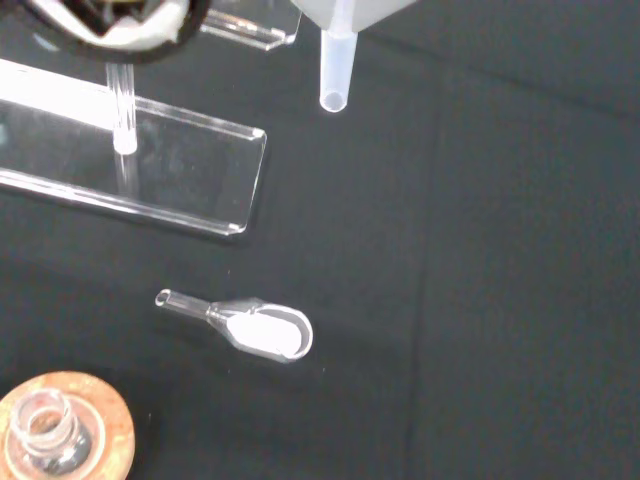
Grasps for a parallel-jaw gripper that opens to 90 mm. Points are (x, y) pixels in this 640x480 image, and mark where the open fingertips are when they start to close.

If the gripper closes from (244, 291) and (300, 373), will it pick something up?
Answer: Yes

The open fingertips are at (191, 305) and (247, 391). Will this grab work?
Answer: No

